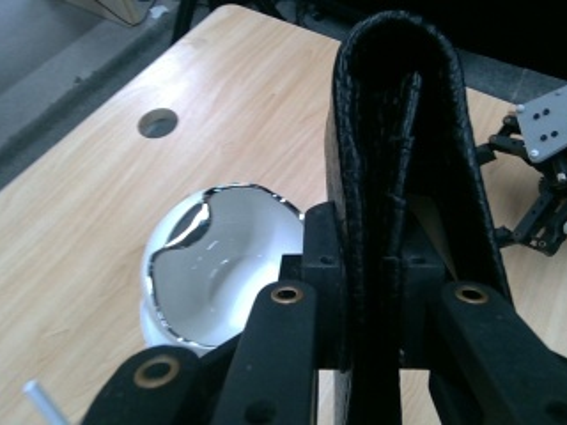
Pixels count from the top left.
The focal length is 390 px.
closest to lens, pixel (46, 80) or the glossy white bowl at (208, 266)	The glossy white bowl at (208, 266).
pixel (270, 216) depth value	13 in.
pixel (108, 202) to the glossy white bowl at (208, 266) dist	6 in.
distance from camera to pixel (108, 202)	17 in.
